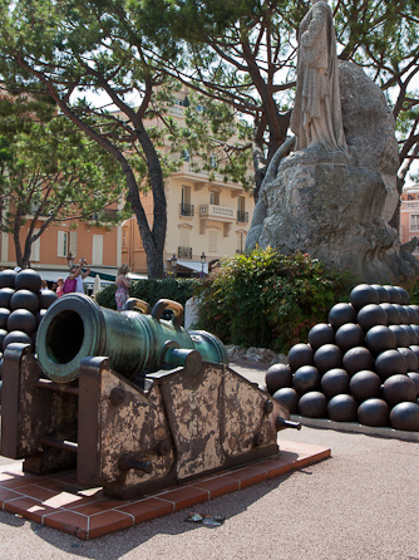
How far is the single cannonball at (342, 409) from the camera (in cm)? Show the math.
Edge pixels: (326, 407), (357, 407)
Actual span ≈ 25.3 cm
Apparent span = 357 − 326 = 31 px
Focal length ≈ 700 px
Distance = focal length × actual span / apparent span = 700 × 25.3 / 31 = 571.3 cm
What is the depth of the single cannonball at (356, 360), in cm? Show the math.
Edge pixels: (342, 360), (374, 360)
Actual span ≈ 26.3 cm
Apparent span = 374 − 342 = 32 px
Distance = focal length × actual span / apparent span = 700 × 26.3 / 32 = 575.3 cm
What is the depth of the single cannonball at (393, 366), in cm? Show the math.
Edge pixels: (374, 365), (408, 365)
Actual span ≈ 27.0 cm
Apparent span = 408 − 374 = 34 px
Distance = focal length × actual span / apparent span = 700 × 27.0 / 34 = 555.9 cm
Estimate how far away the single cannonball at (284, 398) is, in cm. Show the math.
Edge pixels: (275, 391), (297, 412)
Actual span ≈ 27.1 cm
Apparent span = √((297 − 275)² + (412 − 391)²) = 30 px
Distance = focal length × actual span / apparent span = 700 × 27.1 / 30 = 632.3 cm
